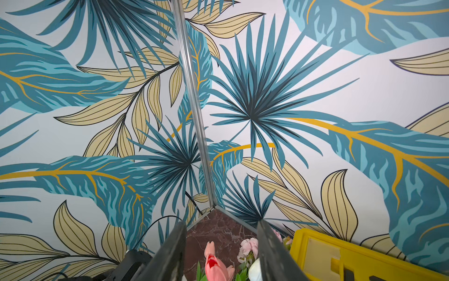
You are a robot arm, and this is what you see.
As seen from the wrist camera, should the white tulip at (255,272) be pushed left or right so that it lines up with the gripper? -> left
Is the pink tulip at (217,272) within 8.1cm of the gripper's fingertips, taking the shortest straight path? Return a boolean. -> false
